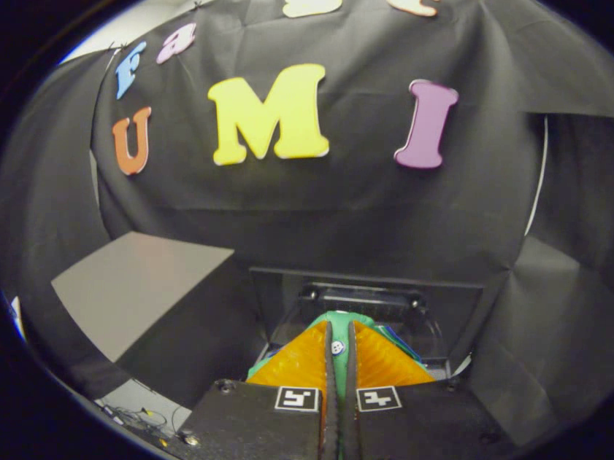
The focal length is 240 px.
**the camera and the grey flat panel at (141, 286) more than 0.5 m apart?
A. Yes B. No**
B.

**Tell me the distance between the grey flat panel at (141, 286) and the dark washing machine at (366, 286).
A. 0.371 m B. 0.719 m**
A.

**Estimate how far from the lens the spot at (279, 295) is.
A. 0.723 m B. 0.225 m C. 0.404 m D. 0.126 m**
C.

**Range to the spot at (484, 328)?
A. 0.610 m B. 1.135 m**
A.

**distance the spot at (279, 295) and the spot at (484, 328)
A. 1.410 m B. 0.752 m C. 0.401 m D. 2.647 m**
B.

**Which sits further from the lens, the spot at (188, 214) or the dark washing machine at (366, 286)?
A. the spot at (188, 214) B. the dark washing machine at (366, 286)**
A.

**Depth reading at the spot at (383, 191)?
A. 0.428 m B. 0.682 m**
B.

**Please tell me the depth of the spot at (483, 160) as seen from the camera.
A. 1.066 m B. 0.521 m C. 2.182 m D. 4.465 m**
B.

